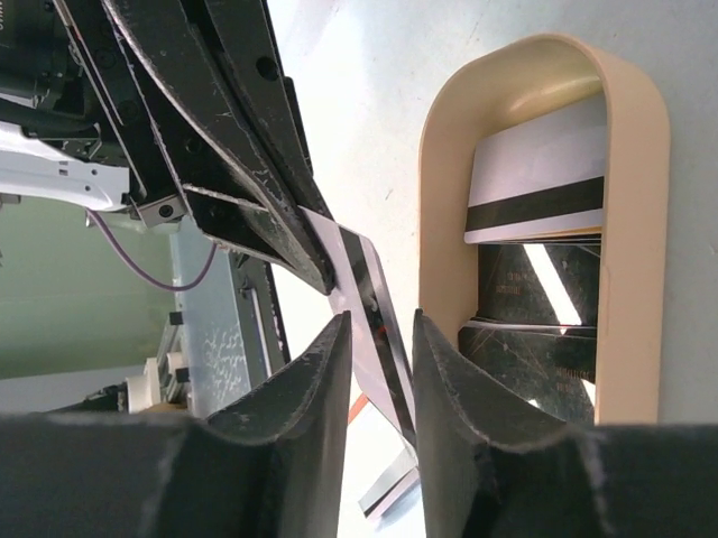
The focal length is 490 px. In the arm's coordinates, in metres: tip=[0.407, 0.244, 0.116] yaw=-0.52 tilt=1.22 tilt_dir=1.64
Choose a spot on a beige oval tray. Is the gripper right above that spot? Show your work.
Beige oval tray: at (549, 70)
Going straight down, the gripper lands at: (384, 323)
Offset right in the image ≈ 0.001 m
Offset up in the image ≈ 0.096 m
Image right, in the arm's axes = (cos(yaw), sin(yaw)) = (cos(-0.52), sin(-0.52)) = (0.868, -0.497)
Image up, in the arm's axes = (-sin(yaw), cos(yaw)) = (0.497, 0.868)
Move = offset right × image right + offset up × image up = 0.001 × (0.868, -0.497) + 0.096 × (0.497, 0.868) = (0.049, 0.083) m
New position = tip + move = (0.407, 0.244) + (0.049, 0.083) = (0.456, 0.327) m
Distance to move = √(0.049² + 0.083²) = 0.096 m
Lined up (within 0.02 m)? 0.096 ≥ 0.02, so no
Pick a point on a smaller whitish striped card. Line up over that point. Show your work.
Smaller whitish striped card: at (535, 196)
Going straight down, the gripper lands at: (384, 323)
Offset right in the image ≈ -0.008 m, ignoring height (the point only appears right of the landing spot because of the viewpoint)
Offset up in the image ≈ 0.047 m
Image right, in the arm's axes = (cos(yaw), sin(yaw)) = (cos(-0.52), sin(-0.52)) = (0.868, -0.497)
Image up, in the arm's axes = (-sin(yaw), cos(yaw)) = (0.497, 0.868)
Move = offset right × image right + offset up × image up = -0.008 × (0.868, -0.497) + 0.047 × (0.497, 0.868) = (0.016, 0.045) m
New position = tip + move = (0.407, 0.244) + (0.016, 0.045) = (0.423, 0.289) m
Distance to move = √(0.016² + 0.045²) = 0.048 m
Lined up before moving (within 0.02 m)? 0.048 ≥ 0.02, so no
